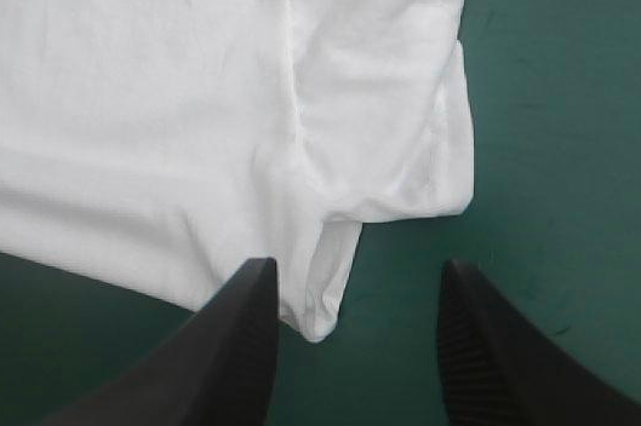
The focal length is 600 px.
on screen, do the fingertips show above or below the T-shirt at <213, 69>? below
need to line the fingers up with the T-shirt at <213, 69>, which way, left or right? left
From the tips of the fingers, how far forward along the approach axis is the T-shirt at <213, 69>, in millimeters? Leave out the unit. 189
